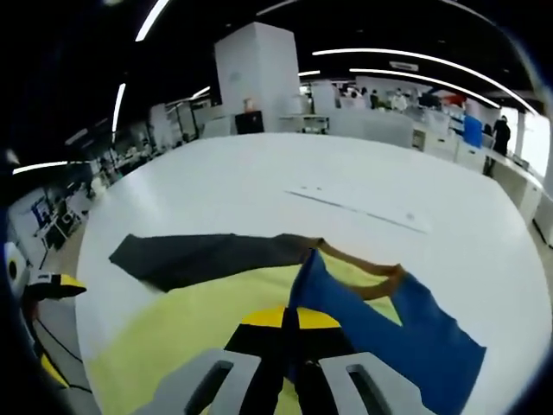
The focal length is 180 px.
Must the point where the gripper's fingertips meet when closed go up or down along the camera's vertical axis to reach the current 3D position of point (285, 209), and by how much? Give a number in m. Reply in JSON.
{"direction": "up", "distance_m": 0.079}

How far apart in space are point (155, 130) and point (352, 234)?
225.27 inches

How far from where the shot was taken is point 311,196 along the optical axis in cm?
37.3

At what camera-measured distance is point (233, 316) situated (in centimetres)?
17.7

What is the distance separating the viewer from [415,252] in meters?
0.223

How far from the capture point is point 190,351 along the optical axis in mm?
143

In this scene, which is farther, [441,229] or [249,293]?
[441,229]

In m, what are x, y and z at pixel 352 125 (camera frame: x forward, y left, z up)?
(0.852, -0.359, 0.522)

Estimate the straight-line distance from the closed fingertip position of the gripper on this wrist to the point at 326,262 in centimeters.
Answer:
10.6

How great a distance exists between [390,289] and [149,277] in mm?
354

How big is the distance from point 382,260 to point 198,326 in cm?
24.6

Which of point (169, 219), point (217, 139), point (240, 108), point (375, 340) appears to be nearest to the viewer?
point (375, 340)

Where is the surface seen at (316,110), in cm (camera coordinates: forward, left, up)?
(213.6, -41.8, 151.6)

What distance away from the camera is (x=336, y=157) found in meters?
0.554

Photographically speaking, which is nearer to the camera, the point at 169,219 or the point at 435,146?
the point at 169,219

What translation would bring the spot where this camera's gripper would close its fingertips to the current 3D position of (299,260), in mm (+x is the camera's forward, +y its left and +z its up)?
(108, -6, 5)

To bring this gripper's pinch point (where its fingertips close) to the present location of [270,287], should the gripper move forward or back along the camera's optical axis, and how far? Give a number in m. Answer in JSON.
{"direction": "forward", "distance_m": 0.076}

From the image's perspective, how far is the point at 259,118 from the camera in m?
2.443

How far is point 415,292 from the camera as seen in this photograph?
163 mm

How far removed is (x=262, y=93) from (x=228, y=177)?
2618mm

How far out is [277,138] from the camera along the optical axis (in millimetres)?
860

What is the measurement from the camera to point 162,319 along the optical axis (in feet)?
0.569

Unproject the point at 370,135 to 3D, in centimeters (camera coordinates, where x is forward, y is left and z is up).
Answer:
(81.6, -44.3, 45.6)

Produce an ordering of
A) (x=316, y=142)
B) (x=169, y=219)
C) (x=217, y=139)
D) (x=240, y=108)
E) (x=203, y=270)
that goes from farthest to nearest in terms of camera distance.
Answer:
(x=240, y=108), (x=217, y=139), (x=316, y=142), (x=169, y=219), (x=203, y=270)

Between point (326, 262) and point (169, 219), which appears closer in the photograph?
point (326, 262)

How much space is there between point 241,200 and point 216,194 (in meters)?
0.088

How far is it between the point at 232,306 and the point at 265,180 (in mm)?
343
